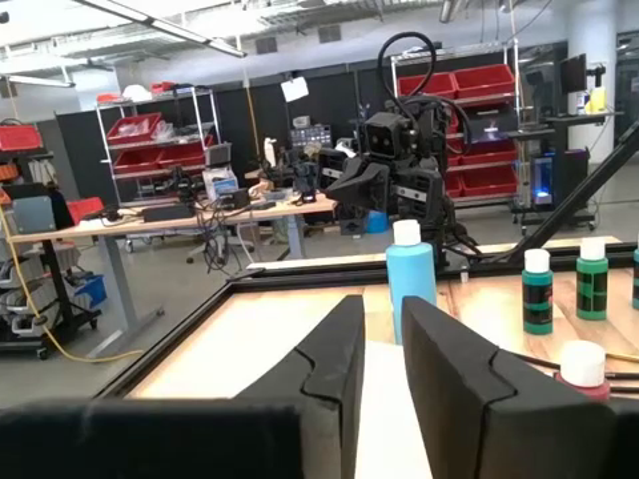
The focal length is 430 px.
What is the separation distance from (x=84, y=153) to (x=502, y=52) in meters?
4.70

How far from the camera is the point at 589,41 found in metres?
4.17

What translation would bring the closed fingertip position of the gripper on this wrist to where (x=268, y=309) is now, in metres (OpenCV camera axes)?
(-0.099, 0.094, 0.599)

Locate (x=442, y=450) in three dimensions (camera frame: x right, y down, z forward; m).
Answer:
(0.022, 0.037, 0.074)

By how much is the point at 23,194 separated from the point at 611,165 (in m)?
2.73

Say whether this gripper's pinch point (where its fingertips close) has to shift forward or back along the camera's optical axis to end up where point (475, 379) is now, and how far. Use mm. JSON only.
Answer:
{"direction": "back", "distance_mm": 46}

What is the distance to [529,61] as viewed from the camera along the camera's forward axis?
14.090 ft

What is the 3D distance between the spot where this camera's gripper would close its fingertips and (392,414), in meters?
0.22

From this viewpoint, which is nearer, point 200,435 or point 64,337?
point 200,435

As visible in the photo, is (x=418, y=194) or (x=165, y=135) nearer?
(x=418, y=194)

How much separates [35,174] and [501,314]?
2.86m

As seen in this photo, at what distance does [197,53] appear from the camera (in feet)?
16.60

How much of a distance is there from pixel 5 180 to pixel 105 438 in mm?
3051

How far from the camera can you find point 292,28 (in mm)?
4910

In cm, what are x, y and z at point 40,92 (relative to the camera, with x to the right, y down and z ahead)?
(-316.5, -167.4, 506.9)

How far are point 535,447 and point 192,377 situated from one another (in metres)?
0.54

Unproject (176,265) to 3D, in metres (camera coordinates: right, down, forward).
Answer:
(-1.419, 0.260, 4.384)

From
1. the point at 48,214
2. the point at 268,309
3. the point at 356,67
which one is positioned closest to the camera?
the point at 268,309

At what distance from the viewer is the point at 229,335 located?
24.84 inches

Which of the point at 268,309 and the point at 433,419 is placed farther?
the point at 268,309

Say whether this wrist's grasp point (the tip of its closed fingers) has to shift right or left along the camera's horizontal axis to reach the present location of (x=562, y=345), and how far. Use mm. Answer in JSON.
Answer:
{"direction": "right", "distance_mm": 258}

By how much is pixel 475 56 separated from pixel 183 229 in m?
3.66

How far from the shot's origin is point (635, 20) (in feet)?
13.28

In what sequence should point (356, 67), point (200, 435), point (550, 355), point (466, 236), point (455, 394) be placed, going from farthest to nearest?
point (356, 67)
point (466, 236)
point (550, 355)
point (455, 394)
point (200, 435)

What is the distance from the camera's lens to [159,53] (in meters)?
5.10

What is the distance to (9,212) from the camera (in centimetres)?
241.7

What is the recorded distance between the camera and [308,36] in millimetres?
4915
